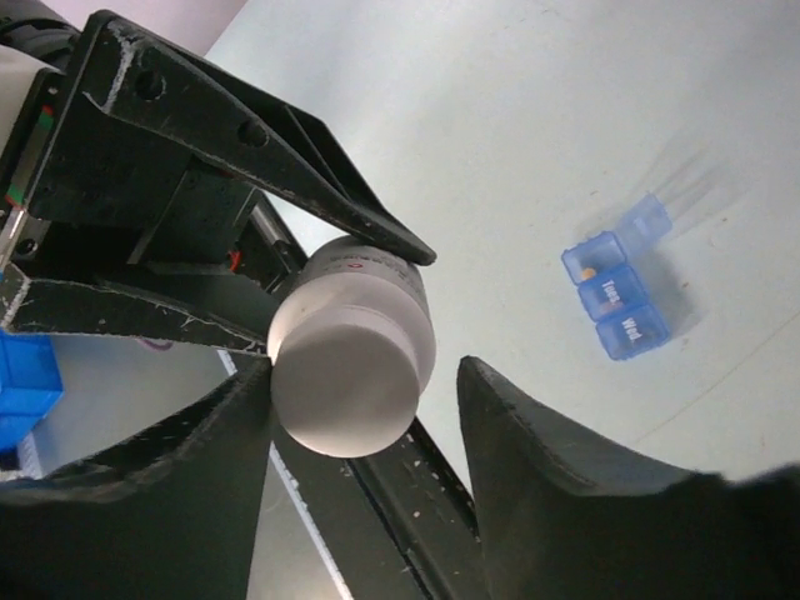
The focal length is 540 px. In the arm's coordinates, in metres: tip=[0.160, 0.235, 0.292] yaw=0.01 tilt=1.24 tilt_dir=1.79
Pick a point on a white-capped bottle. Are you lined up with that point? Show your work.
White-capped bottle: at (351, 334)
Where the gripper would land, going straight down: (367, 363)
Offset right in the image ~ 0.008 m, after correcting for the viewing angle (in raw pixels, the point is left of the landing spot)
Offset up in the image ~ 0.003 m
Image right, in the arm's axes = (cos(yaw), sin(yaw)) = (cos(0.01), sin(0.01)) = (1.000, 0.010)
Image up, in the arm's axes = (-sin(yaw), cos(yaw)) = (-0.010, 1.000)
Move = offset right * image right + offset up * image up = 0.008 * (1.000, 0.010) + 0.003 * (-0.010, 1.000) = (0.008, 0.003) m
Goal = tip + move = (0.160, 0.235) + (0.008, 0.003) = (0.168, 0.238) m
Length of the move = sqrt(0.008**2 + 0.003**2) = 0.009 m
Lined up (within 0.02 m)? 0.009 < 0.02, so yes
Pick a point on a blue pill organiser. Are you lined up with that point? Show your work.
Blue pill organiser: at (613, 294)
Where the gripper would land, going straight down: (367, 363)
Offset right in the image ~ 0.041 m
Offset up in the image ~ 0.084 m
Image right, in the arm's axes = (cos(yaw), sin(yaw)) = (cos(0.01), sin(0.01)) = (1.000, 0.010)
Image up, in the arm's axes = (-sin(yaw), cos(yaw)) = (-0.010, 1.000)
Move = offset right * image right + offset up * image up = 0.041 * (1.000, 0.010) + 0.084 * (-0.010, 1.000) = (0.040, 0.084) m
Goal = tip + move = (0.160, 0.235) + (0.040, 0.084) = (0.200, 0.319) m
Length of the move = sqrt(0.040**2 + 0.084**2) = 0.093 m
Lined up (within 0.02 m)? 0.093 >= 0.02, so no
